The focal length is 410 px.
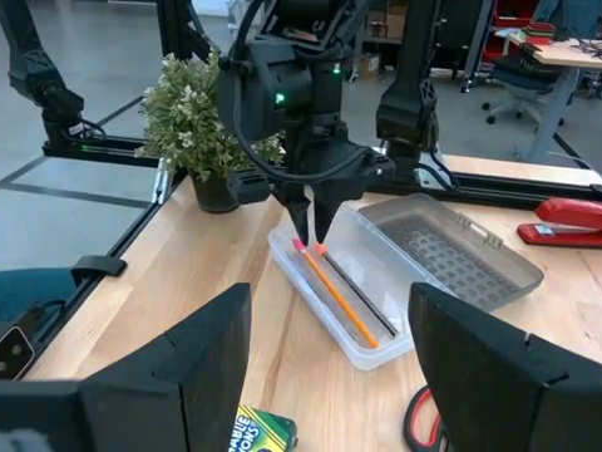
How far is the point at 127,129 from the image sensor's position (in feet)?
9.160

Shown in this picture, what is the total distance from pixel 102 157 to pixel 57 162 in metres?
2.081

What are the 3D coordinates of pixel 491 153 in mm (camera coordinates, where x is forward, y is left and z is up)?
(2863, -1327, 505)

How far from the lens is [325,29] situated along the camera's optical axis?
0.340m

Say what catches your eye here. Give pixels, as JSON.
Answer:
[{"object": "clear plastic case", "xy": [381, 329]}]

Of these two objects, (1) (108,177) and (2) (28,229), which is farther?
(1) (108,177)

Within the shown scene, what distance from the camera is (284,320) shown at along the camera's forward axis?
0.438m

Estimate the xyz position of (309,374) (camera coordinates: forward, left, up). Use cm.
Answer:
(38.4, -0.7, -14.1)

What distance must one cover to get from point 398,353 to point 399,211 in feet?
0.859

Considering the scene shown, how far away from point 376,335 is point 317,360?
6.9 centimetres

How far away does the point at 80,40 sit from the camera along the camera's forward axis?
13.971 feet

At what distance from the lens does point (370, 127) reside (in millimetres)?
3091

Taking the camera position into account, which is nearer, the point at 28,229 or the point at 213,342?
the point at 213,342

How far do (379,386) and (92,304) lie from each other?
1.041 ft

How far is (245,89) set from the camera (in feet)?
1.066

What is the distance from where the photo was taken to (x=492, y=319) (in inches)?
3.22

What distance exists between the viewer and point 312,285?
1.575 feet

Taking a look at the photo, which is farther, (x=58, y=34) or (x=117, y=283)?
(x=58, y=34)
